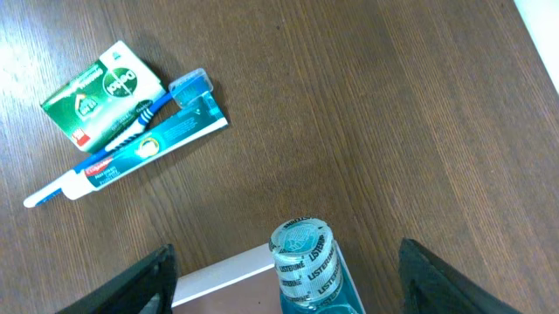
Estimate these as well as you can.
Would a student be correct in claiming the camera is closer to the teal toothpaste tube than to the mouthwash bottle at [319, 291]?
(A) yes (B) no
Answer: (B)
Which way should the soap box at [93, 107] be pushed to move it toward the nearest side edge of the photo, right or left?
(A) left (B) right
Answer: (A)
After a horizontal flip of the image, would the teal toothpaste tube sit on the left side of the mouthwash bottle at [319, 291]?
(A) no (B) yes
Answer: (A)
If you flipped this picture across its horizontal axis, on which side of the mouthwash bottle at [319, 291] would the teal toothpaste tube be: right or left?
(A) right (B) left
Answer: (B)
